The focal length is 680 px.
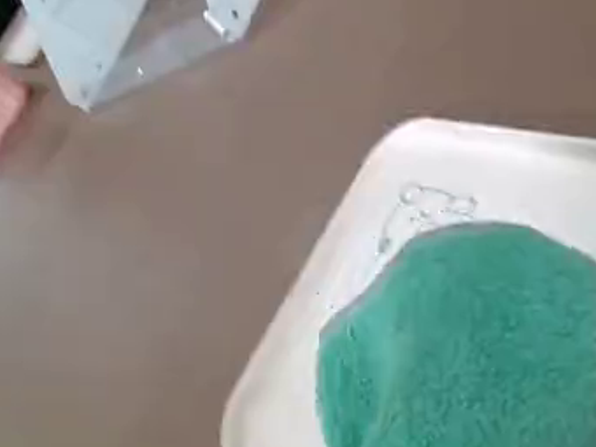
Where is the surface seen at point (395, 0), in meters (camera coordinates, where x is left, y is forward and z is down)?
(-0.072, 0.504, -0.163)

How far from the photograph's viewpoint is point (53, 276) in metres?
0.748

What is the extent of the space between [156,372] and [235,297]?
0.283 feet

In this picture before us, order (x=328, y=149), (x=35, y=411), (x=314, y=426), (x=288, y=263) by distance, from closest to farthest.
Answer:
(x=314, y=426) → (x=288, y=263) → (x=328, y=149) → (x=35, y=411)

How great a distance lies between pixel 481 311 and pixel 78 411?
0.499 meters

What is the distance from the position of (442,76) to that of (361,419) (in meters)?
0.326

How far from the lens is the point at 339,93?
0.495 meters

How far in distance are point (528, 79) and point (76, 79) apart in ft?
2.343

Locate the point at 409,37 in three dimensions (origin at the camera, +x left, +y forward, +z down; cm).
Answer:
(-7.6, 46.4, -12.6)

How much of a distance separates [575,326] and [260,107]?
482 mm

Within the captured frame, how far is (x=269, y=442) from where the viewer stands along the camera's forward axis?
0.364 metres

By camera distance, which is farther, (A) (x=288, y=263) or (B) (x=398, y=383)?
(A) (x=288, y=263)

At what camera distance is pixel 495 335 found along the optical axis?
4.67 inches

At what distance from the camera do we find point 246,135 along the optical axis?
574mm

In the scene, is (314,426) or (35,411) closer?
(314,426)

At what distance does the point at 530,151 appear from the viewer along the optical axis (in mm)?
322

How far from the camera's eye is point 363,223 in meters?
0.394

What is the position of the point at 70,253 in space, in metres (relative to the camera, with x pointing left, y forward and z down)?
(0.231, 0.743, 0.032)

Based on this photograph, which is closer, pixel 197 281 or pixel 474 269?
pixel 474 269

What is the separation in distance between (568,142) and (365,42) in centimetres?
23.8

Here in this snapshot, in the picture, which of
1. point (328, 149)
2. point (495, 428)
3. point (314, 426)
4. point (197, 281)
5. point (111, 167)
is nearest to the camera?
point (495, 428)

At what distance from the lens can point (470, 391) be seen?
0.372 ft

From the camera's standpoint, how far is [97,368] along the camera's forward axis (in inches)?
22.32
